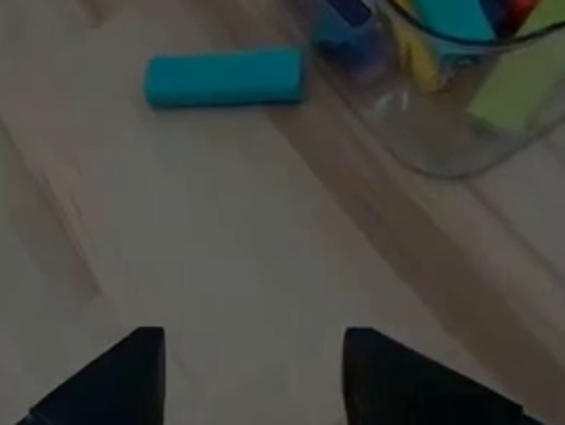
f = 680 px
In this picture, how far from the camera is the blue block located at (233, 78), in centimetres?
33 centimetres

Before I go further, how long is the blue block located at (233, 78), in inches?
3 inches

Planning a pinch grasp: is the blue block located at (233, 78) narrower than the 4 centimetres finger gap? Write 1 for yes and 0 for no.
1

